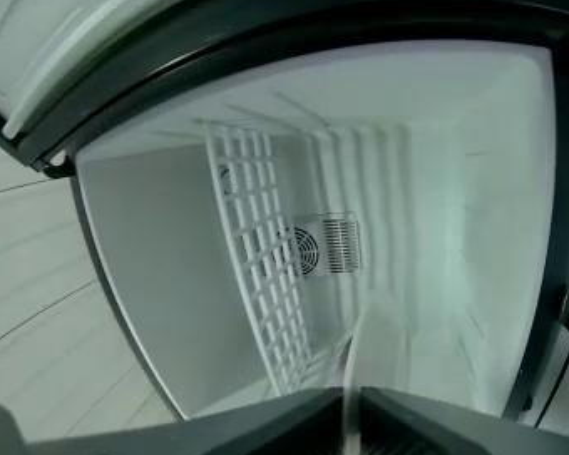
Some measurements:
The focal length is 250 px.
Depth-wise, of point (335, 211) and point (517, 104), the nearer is point (517, 104).
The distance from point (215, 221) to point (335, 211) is 0.196 meters.
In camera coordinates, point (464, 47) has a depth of 0.111 meters.
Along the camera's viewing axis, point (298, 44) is 0.133 meters out.
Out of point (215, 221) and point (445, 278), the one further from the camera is point (215, 221).
